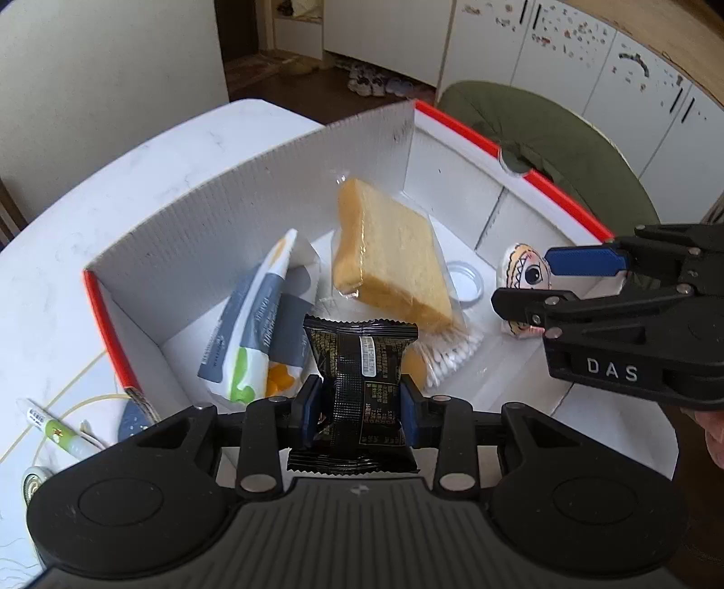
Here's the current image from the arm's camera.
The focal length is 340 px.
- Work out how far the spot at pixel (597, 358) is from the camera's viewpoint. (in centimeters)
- Approximately 9.6 cm.
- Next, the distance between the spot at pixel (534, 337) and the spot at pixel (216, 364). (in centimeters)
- I get 24.0 cm.
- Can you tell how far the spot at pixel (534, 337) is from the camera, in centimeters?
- The camera is 25.4 cm from the spot at pixel (534, 337).
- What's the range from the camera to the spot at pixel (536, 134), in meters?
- About 0.442 m.
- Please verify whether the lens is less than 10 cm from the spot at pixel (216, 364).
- No.
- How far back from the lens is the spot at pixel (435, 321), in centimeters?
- Maybe 20.6 cm.
